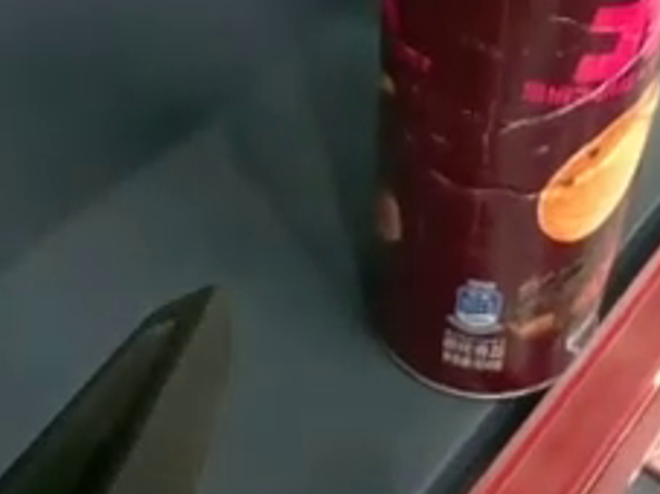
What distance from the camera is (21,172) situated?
1.053 ft

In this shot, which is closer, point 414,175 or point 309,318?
point 414,175

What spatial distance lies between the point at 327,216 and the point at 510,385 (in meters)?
0.083

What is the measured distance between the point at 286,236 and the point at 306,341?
1.54 inches

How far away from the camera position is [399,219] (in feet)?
0.754

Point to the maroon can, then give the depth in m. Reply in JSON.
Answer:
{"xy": [521, 91], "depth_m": 0.185}

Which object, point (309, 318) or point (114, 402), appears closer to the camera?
point (114, 402)

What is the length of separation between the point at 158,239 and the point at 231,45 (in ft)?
0.292

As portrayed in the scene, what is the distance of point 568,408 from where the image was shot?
26.4 cm

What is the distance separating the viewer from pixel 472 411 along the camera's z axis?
0.848ft

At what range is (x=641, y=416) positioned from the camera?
11.61 inches

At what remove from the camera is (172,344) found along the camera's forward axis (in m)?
0.117

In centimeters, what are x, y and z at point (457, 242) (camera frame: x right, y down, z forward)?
(2.9, -0.1, 22.0)

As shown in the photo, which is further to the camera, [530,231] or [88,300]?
[88,300]

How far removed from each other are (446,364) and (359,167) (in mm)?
87

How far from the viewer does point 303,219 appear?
0.305 m

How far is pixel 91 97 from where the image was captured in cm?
34.1

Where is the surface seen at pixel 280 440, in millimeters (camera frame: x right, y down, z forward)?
(-13, 51, 255)
